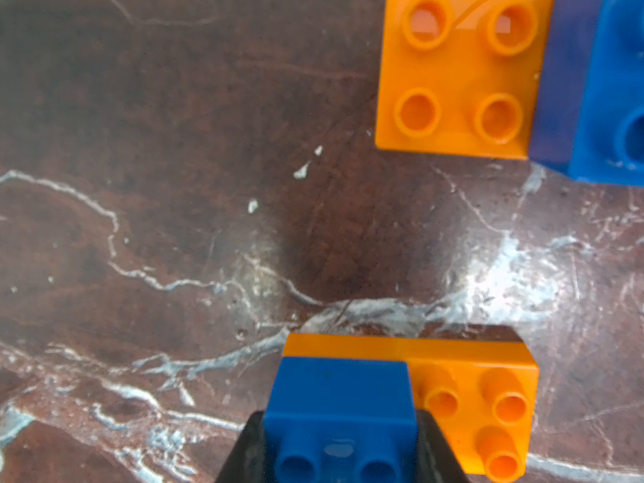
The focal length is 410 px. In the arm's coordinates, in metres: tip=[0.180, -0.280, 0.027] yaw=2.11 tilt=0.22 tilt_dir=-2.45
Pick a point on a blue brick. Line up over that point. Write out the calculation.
Blue brick: at (340, 468)
Going straight down, the gripper lands at: (337, 427)
Offset right in the image ≈ 0.001 m
Offset up in the image ≈ 0.002 m
Image right, in the arm's axes = (cos(yaw), sin(yaw)) = (cos(2.11), sin(2.11)) = (-0.513, 0.858)
Image up, in the arm's axes = (-sin(yaw), cos(yaw)) = (-0.858, -0.513)
Move = offset right · image right + offset up · image up = 0.001 · (-0.513, 0.858) + 0.002 · (-0.858, -0.513) = (-0.002, 0.000) m
Goal = tip + move = (0.180, -0.280) + (-0.002, 0.000) = (0.178, -0.280) m
Distance to move = √((-0.002)² + 0.000²) = 0.002 m
Lined up before the move (within 0.02 m)? 0.002 < 0.02, so yes
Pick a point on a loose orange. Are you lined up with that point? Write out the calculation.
Loose orange: at (455, 65)
Going straight down, the gripper lands at: (337, 427)
Offset right in the image ≈ 0.025 m
Offset up in the image ≈ 0.076 m
Image right, in the arm's axes = (cos(yaw), sin(yaw)) = (cos(2.11), sin(2.11)) = (-0.513, 0.858)
Image up, in the arm's axes = (-sin(yaw), cos(yaw)) = (-0.858, -0.513)
Move = offset right · image right + offset up · image up = 0.025 · (-0.513, 0.858) + 0.076 · (-0.858, -0.513) = (-0.078, -0.018) m
Goal = tip + move = (0.180, -0.280) + (-0.078, -0.018) = (0.102, -0.298) m
Distance to move = √((-0.078)² + (-0.018)²) = 0.080 m
Lined up (within 0.02 m)? 0.080 ≥ 0.02, so no
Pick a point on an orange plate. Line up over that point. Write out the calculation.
Orange plate: at (482, 387)
Going straight down, the gripper lands at: (337, 427)
Offset right in the image ≈ 0.035 m
Offset up in the image ≈ 0.007 m
Image right, in the arm's axes = (cos(yaw), sin(yaw)) = (cos(2.11), sin(2.11)) = (-0.513, 0.858)
Image up, in the arm's axes = (-sin(yaw), cos(yaw)) = (-0.858, -0.513)
Move = offset right · image right + offset up · image up = 0.035 · (-0.513, 0.858) + 0.007 · (-0.858, -0.513) = (-0.024, 0.026) m
Goal = tip + move = (0.180, -0.280) + (-0.024, 0.026) = (0.156, -0.254) m
Distance to move = √((-0.024)² + 0.026²) = 0.035 m
Lined up before the move (within 0.02 m)? 0.035 ≥ 0.02, so no
